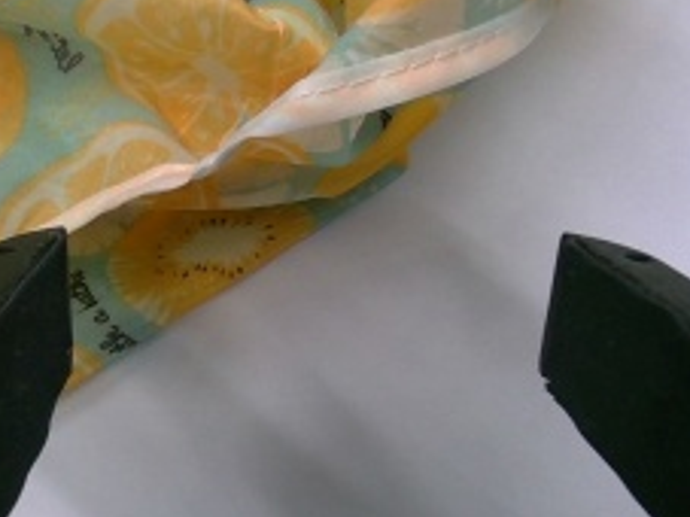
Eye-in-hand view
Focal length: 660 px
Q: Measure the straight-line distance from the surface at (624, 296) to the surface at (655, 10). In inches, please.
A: about 6.0 inches
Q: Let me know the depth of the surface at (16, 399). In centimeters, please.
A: about 7.2 centimeters
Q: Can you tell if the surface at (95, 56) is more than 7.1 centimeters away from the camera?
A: yes
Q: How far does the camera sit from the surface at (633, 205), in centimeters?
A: about 17.6 centimeters
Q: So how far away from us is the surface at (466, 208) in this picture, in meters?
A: about 0.171 meters
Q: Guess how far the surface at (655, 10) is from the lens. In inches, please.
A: about 8.1 inches
